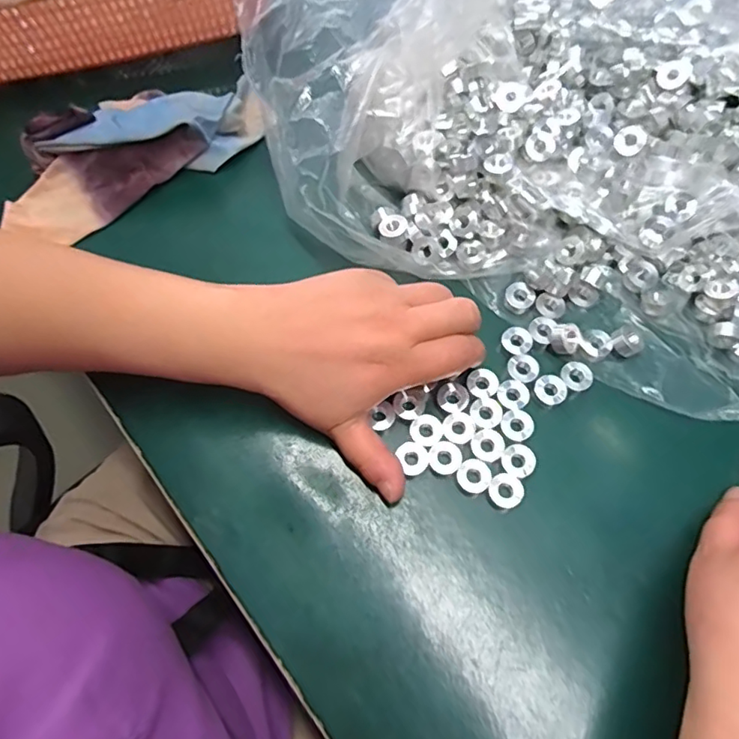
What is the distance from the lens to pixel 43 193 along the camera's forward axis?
380 millimetres

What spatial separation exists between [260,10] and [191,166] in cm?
10.8

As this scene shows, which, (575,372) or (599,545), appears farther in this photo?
(575,372)

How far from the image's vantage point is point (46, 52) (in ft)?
1.30

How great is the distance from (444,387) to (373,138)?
0.17 m

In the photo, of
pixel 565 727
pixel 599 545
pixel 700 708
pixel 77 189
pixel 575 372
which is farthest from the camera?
pixel 77 189

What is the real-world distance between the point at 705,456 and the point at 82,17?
1.554ft

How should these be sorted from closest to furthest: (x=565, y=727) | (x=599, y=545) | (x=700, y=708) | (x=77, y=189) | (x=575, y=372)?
1. (x=700, y=708)
2. (x=565, y=727)
3. (x=599, y=545)
4. (x=575, y=372)
5. (x=77, y=189)

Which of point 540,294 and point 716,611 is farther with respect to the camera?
point 540,294

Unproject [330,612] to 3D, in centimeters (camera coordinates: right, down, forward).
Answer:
(-2.0, 12.1, 27.7)

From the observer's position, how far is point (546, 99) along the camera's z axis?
1.247 ft

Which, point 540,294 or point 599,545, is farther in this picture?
point 540,294

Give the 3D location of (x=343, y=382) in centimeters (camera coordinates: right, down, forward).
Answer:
(-1.3, 0.7, 28.1)

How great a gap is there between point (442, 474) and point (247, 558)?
0.11 meters

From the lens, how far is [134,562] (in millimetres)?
408

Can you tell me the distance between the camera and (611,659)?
264 mm

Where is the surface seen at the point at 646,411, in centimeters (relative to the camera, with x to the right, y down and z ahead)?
(15.7, 2.4, 31.6)

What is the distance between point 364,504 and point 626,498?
0.14 m

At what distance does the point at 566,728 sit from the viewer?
0.26 m

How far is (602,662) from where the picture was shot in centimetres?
26.5

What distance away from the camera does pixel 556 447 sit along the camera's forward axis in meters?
0.31

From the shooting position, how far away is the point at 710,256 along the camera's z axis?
1.108 ft
